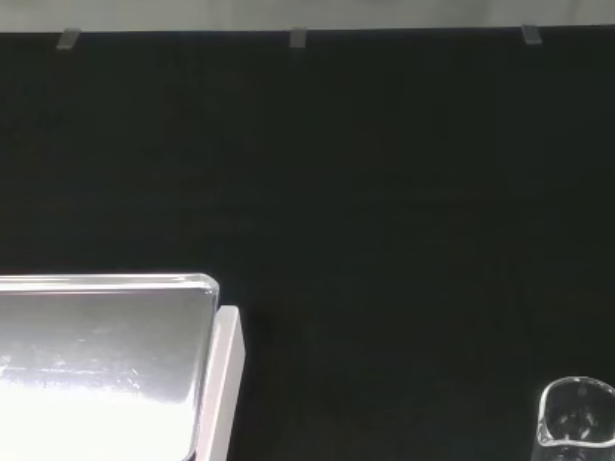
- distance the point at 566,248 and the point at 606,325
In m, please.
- 0.093 metres
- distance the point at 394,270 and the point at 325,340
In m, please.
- 0.096 metres
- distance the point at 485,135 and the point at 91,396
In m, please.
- 0.492 metres
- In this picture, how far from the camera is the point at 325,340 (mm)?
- 683 millimetres
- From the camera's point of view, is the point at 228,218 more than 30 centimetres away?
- yes
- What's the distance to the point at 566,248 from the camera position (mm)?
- 757 millimetres
